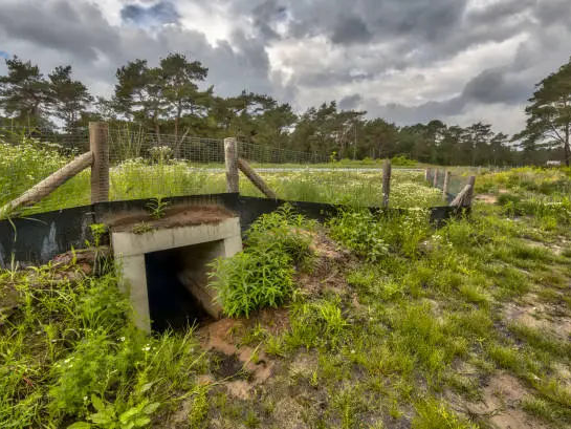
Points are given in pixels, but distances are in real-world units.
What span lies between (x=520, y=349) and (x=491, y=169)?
91.5 ft

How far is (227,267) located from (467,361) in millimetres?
2684

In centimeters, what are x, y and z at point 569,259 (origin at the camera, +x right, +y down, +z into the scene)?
(493, 78, 464)

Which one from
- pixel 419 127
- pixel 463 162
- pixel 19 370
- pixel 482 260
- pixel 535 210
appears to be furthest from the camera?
pixel 419 127

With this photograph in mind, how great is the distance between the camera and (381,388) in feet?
7.13

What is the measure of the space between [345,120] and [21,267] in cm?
4532

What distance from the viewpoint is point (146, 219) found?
3720mm

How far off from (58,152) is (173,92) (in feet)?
74.6

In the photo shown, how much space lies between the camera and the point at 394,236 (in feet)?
16.2

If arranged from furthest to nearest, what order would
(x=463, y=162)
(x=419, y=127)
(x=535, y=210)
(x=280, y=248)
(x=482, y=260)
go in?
(x=419, y=127), (x=463, y=162), (x=535, y=210), (x=482, y=260), (x=280, y=248)

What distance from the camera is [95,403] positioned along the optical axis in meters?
1.72

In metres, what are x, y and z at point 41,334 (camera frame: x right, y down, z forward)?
(-2.26, 1.10, 2.30)

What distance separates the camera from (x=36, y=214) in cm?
283

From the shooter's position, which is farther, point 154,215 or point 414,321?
point 154,215

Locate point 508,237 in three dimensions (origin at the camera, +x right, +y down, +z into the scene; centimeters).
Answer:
(458, 47, 545)

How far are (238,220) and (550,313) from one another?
427 cm

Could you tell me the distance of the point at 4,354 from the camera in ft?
6.72

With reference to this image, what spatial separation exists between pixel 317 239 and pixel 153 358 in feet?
9.63

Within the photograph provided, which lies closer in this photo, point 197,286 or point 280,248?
point 280,248

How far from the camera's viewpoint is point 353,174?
901 cm

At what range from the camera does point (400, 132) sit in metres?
56.9

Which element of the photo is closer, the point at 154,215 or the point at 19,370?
the point at 19,370

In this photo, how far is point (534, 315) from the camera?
3202mm
